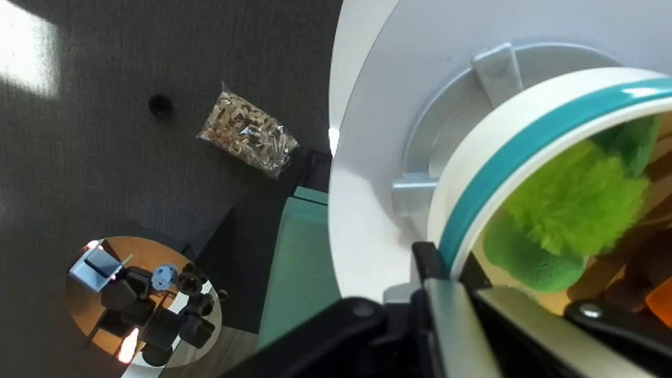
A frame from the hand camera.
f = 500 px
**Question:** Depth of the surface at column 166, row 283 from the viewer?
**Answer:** Roughly 140 centimetres.

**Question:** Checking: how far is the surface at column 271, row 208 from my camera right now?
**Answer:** 169 centimetres or so.

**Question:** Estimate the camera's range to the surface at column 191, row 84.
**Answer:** Approximately 155 centimetres.

